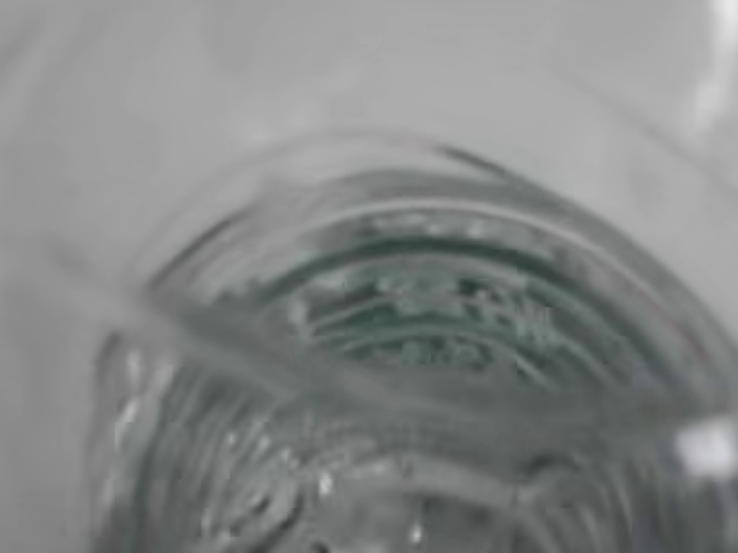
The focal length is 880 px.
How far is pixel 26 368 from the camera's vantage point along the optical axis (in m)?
0.187

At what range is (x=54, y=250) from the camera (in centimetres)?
20.8

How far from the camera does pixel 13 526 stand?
0.564 feet

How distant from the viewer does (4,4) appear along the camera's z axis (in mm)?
267

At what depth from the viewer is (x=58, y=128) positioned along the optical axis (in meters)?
0.234

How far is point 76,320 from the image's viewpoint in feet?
0.635

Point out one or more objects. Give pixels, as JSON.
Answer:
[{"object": "bottle", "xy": [439, 500]}]

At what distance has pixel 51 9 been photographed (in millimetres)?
264
